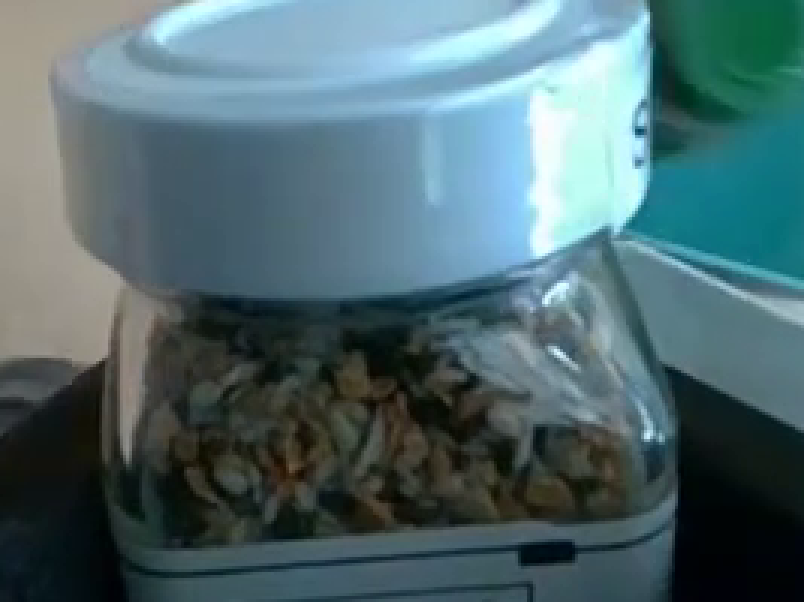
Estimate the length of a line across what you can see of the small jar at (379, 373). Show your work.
Physical size ≈ 4.0 cm
Opposite edges: (109, 390), (650, 357)
Size in pixels = √((650 - 109)² + (390 - 357)²) = 542 px
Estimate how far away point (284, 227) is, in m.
0.061
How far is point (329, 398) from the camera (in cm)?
6.5
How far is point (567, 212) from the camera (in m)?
0.063
